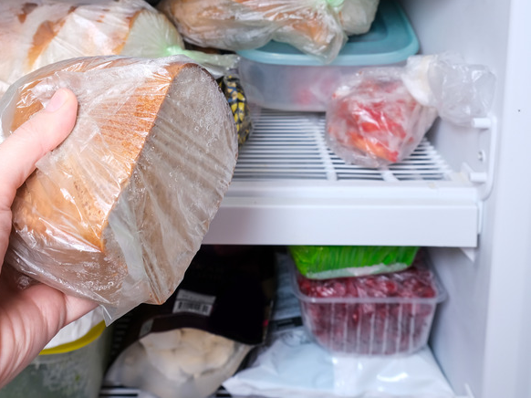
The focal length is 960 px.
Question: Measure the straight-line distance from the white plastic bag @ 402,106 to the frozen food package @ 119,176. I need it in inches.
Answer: 13.4 inches

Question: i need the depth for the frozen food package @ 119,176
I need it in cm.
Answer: 59.8 centimeters

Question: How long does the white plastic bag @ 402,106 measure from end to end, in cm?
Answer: 15.5 centimeters

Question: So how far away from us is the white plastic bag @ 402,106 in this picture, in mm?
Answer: 837 millimeters

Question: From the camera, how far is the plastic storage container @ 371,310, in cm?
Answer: 88.7 centimeters

